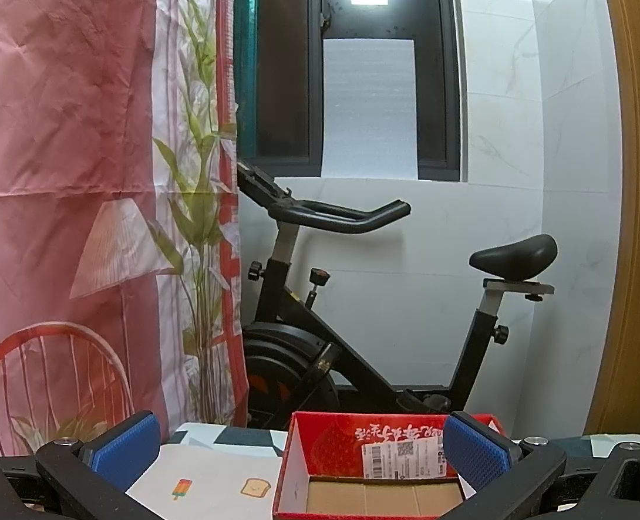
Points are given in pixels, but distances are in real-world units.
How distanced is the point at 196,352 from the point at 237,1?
1469mm

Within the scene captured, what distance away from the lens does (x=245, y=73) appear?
1617 millimetres

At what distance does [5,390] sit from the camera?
1.149 feet

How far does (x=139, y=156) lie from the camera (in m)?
0.624

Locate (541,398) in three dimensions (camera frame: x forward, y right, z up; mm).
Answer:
(1217, 706, -417)

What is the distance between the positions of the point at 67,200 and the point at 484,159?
123.9 centimetres

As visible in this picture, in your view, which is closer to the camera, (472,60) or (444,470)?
(444,470)

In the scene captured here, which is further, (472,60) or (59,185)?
(472,60)

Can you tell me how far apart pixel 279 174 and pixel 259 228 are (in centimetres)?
25.9

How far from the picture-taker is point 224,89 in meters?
0.953

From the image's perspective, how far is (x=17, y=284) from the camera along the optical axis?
37.9 centimetres

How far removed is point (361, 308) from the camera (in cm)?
145.6

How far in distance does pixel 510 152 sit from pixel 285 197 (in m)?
0.754

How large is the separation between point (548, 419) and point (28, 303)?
4.307ft

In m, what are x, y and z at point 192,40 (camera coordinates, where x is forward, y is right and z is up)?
(0.776, -0.245, 0.445)

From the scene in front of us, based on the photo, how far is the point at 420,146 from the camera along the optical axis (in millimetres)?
1504

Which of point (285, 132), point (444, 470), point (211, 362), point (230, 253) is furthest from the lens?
point (285, 132)

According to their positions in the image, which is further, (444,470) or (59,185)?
(444,470)

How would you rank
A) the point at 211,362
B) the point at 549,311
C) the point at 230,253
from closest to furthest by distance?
the point at 211,362
the point at 230,253
the point at 549,311

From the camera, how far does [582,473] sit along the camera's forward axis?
0.078 metres

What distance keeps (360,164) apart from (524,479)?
1.513 metres

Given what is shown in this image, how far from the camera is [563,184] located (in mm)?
1164

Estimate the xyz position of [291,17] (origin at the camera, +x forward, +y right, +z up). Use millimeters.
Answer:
(1547, -101, 962)
